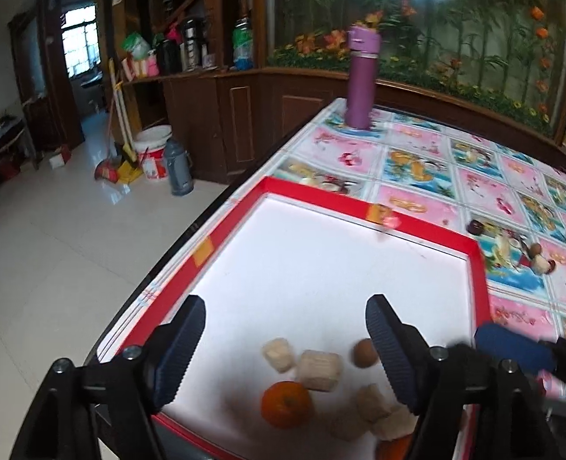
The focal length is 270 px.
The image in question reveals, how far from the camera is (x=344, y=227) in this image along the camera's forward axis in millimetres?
286

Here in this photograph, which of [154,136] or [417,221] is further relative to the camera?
[154,136]

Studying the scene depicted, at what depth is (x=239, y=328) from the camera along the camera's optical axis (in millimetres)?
198

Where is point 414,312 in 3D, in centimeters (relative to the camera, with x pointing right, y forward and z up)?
(11.6, 20.9, -7.3)

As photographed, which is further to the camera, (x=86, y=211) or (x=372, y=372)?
(x=86, y=211)

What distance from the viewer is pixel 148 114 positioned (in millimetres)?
1745

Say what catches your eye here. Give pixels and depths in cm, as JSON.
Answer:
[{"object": "purple bottle", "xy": [362, 78], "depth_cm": 46.0}, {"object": "brown round fruit", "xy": [364, 353], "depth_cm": 16.4}, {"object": "flowered tablecloth", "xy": [505, 195], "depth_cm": 36.2}]

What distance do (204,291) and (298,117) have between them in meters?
1.344

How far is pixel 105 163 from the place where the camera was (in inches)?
71.68

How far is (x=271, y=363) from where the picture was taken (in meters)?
0.170

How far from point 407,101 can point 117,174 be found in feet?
6.662

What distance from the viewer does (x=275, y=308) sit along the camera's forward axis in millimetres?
213

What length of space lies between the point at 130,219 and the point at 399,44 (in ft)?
5.900

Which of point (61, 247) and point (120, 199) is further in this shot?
point (120, 199)

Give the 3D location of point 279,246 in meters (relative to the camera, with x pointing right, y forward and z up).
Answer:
(-0.004, 0.264, -0.016)

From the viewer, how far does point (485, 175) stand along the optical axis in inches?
16.19

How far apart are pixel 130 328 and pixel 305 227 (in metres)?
0.198

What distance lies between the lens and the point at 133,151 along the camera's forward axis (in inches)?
69.20
